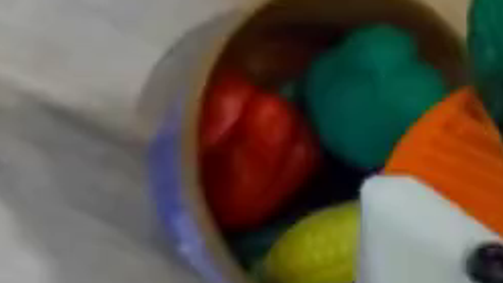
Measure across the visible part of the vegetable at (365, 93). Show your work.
Physical span ≈ 5.5 cm
Edge pixels: (323, 142), (412, 41)
Apparent span = √((412 − 323)² + (142 − 41)²) = 135 px
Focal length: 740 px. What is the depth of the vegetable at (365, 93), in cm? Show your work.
Distance from the camera = focal length × physical span ÷ apparent span = 740 × 5.5 ÷ 135 = 30.1 cm
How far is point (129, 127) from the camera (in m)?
0.344
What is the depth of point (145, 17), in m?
0.357
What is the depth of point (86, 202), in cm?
32.9
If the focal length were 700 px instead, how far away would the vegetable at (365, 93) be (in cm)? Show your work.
Distance from the camera = focal length × physical span ÷ apparent span = 700 × 5.5 ÷ 135 = 28.5 cm
